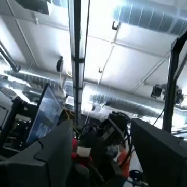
How far are the spot at pixel (x=93, y=148) and the ceiling located at (x=114, y=67) from each other in m?
~3.54 m

Between the spot at pixel (x=6, y=60) and the spot at pixel (x=65, y=87), how far is it in m?
Just about 1.67 m.

Report the depth value at the spot at pixel (x=6, y=60). (Unit: m)
Its depth is about 4.16 m.

